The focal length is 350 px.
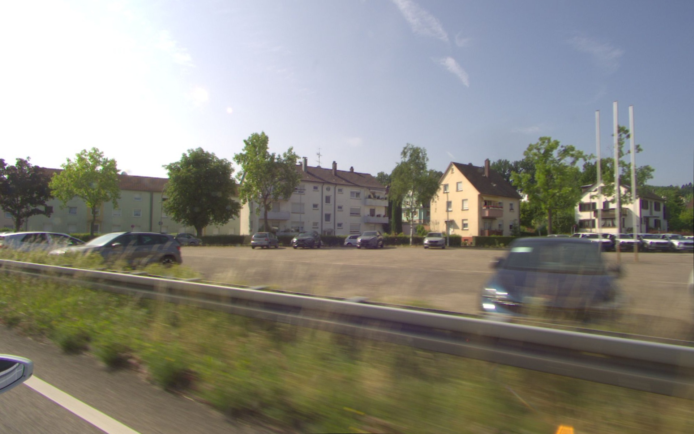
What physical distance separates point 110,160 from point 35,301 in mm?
40871

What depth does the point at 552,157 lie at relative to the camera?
36.7m

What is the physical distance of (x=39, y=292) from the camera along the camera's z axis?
250 inches

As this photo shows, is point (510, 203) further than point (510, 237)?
Yes

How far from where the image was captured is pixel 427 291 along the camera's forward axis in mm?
9972

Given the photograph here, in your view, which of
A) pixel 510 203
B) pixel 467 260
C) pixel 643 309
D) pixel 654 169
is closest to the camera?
pixel 643 309

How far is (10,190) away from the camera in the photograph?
120 feet

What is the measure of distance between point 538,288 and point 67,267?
8.24 meters

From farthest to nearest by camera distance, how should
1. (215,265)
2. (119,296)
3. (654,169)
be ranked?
(654,169) > (215,265) > (119,296)

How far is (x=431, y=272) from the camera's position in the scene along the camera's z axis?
13.9 metres

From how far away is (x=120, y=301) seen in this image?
529 cm

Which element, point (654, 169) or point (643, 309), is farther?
point (654, 169)

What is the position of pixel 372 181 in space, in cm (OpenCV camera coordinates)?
(429, -706, 6201)

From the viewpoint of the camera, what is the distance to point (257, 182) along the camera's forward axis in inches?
1361

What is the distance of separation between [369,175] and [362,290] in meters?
55.1

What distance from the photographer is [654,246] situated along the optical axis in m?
31.6

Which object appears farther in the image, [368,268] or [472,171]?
[472,171]

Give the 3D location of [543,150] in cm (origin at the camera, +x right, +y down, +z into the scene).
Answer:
(2064, -739, 3727)

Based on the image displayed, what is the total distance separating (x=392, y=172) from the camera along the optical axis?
36.3 metres

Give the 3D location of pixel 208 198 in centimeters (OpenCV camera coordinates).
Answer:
(-1876, -321, 4791)

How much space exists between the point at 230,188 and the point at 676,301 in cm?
5135

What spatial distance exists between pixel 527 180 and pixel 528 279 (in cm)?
3633

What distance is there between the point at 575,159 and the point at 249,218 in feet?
138
